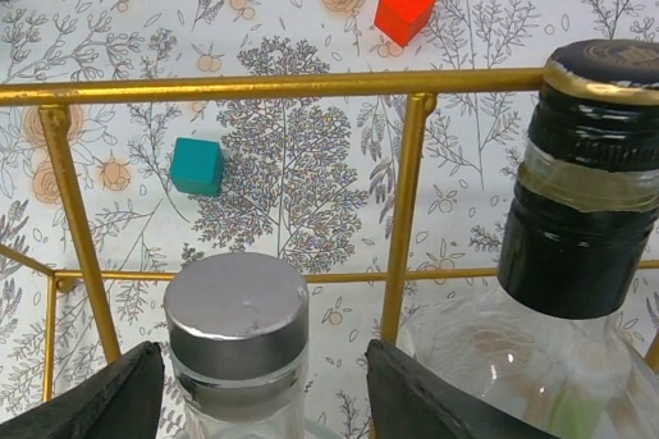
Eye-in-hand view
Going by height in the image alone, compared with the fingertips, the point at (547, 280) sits higher.
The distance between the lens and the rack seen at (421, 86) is 12.2 centimetres.
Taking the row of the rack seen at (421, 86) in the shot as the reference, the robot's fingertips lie below it.
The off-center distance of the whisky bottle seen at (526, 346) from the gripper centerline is 6.3 centimetres to the right.
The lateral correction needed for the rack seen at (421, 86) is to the right.
